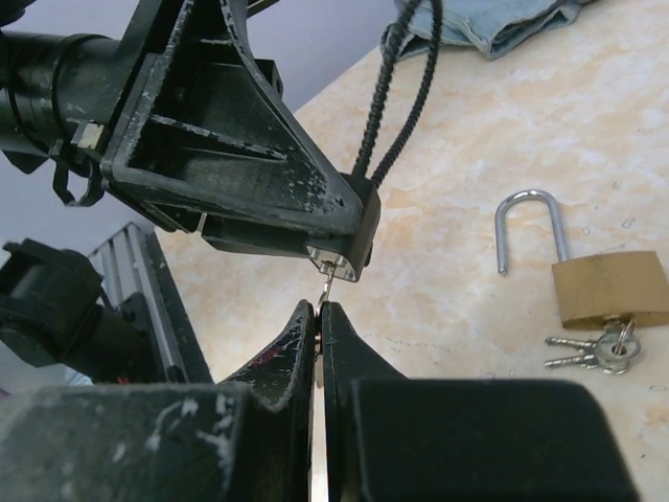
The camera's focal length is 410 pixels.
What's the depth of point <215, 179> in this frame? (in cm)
14.2
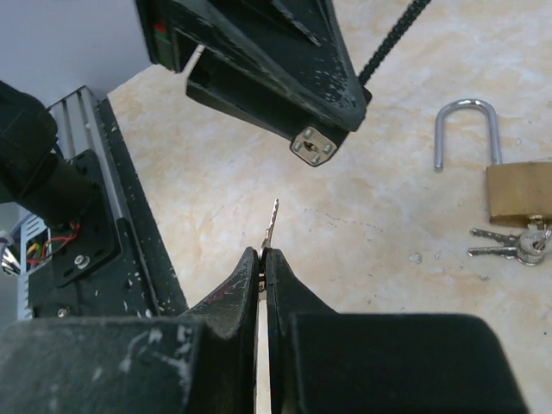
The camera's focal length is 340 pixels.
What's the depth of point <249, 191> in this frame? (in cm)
32.5
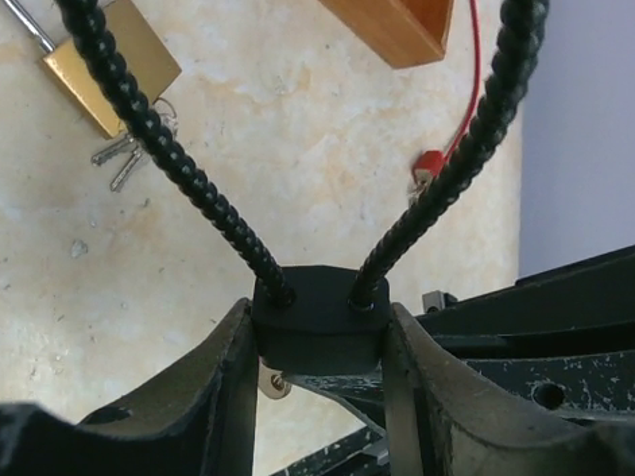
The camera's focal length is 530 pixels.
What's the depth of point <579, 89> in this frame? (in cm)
68.6
